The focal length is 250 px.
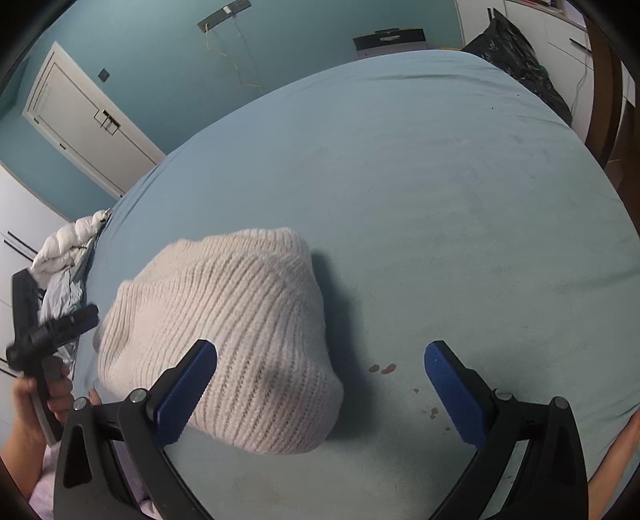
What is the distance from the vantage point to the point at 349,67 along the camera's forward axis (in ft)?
1.663

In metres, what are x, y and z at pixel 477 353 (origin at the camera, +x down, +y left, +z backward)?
(0.068, -0.133, -0.171)

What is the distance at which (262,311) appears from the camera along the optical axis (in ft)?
0.550

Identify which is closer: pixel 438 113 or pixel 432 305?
pixel 432 305

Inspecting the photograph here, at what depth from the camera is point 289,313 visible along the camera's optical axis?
17.8 centimetres

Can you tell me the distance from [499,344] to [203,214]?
0.473m

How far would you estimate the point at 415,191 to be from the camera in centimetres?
26.5

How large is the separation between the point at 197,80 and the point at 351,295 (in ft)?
5.413

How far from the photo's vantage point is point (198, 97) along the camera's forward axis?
3.778ft

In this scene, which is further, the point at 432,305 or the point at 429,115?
the point at 429,115

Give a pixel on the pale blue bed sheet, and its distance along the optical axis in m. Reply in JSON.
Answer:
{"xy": [420, 200], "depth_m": 0.257}

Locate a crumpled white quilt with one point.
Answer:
(68, 244)

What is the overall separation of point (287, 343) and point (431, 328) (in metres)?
0.122

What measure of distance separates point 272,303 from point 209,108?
1677 millimetres

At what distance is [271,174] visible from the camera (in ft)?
1.252

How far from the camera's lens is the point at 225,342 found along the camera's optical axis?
0.149 meters

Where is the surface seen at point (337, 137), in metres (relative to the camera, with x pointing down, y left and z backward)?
(-0.223, -0.028, -0.365)

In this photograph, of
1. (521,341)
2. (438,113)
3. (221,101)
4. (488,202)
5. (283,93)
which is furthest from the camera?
(221,101)

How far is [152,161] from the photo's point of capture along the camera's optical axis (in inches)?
59.95
